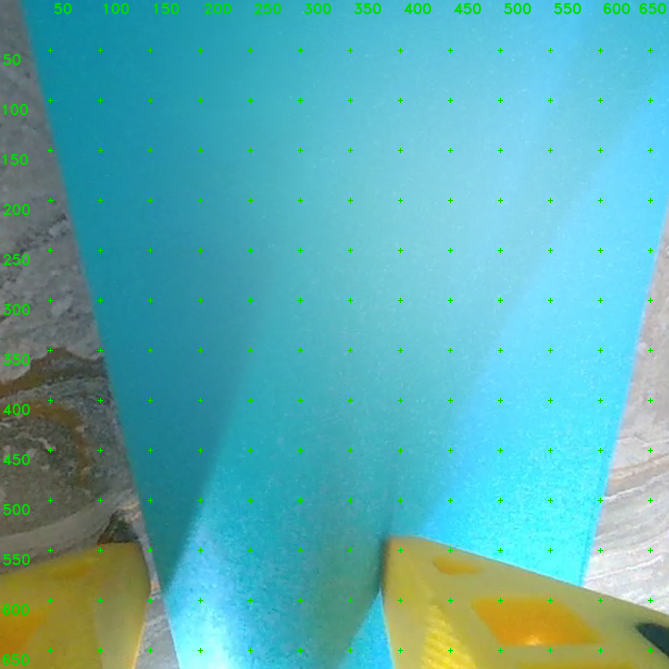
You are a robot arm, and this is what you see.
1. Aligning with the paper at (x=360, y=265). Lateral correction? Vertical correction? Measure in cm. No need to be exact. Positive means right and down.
(1, -5)
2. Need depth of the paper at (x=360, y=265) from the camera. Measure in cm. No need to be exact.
8
